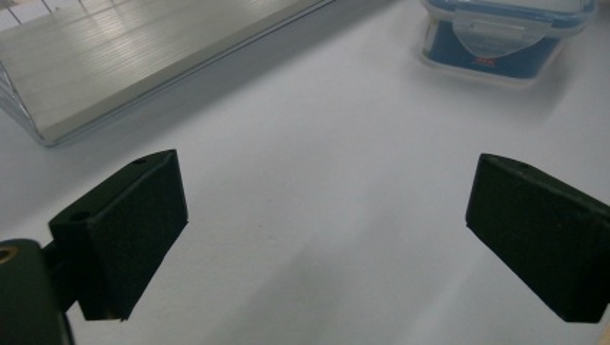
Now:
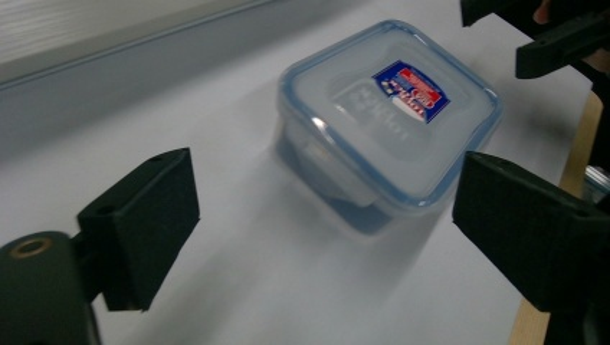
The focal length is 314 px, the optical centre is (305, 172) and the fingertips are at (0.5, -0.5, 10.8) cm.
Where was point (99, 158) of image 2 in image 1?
[245, 110]
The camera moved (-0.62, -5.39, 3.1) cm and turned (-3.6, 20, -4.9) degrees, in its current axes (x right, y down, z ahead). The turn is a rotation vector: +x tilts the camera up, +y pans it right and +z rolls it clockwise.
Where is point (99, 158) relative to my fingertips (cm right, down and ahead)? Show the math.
In image 1: (245, 110)
Lens distortion: small
Corrected for the turn = (245, 110) rotated by (3.6, -20, 4.9) degrees = (123, 68)
Parallax in y = 68 - 158 = -90 px
Pixels from centre = 68 - 172 = -104 px
Depth = (focal length * move down - pixels from centre * move ahead) / parallax = (314 * (-5.39) - (-104) * 3.1) / (-90) = (-1692.46 - (-322.4)) / (-90) = -1370.06 / (-90) = 15.2 cm
Right of the camera = (x - centre x) * depth / focal length = (99 - 305) * 15.2 / 314 = -10.0 cm
Down from the camera = (y - centre y) * depth / focal length = (158 - 172) * 15.2 / 314 = -0.7 cm
From the fingertips = (right, down, depth) - fingertips = (-10.0, -0.7, 15.2) - (0.5, -0.5, 10.8) = (-10.5, -0.2, 4.4) cm
Would the fingertips close on that exact spot? no
